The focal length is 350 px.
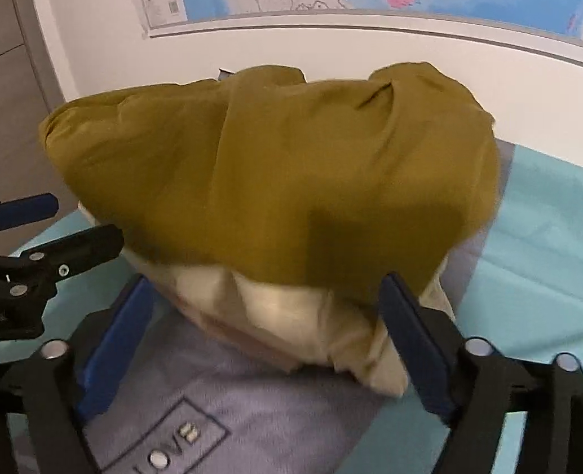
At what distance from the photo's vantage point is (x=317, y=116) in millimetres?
194

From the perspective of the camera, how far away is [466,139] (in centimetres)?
17.7

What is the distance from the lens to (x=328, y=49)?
1.146ft

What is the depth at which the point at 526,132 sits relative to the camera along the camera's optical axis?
26.9 cm

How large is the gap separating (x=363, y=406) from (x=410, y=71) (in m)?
0.246

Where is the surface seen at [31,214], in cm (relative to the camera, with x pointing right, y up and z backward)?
(-17.3, 1.0, -18.7)

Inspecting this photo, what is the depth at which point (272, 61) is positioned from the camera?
40.9cm

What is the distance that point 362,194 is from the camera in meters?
0.163

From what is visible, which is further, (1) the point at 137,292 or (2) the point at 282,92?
(2) the point at 282,92

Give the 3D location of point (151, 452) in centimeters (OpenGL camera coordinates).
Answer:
(-8.0, -13.2, -16.9)

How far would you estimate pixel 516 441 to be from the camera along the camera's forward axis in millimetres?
147

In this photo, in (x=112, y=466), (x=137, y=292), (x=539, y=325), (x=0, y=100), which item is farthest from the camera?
(x=0, y=100)

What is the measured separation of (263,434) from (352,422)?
0.050 metres

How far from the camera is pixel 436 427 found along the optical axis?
0.548 ft

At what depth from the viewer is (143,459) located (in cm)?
16.6

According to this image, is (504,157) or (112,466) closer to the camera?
(112,466)

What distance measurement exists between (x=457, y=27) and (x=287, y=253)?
0.257 meters

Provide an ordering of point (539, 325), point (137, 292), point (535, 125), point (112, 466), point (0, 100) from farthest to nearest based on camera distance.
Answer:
point (0, 100)
point (535, 125)
point (539, 325)
point (112, 466)
point (137, 292)

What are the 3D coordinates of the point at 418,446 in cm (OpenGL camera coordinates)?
(7.2, -11.8, -16.1)

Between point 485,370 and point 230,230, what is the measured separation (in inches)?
5.21

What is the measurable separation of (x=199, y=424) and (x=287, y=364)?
0.214ft

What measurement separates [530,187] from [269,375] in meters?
0.286
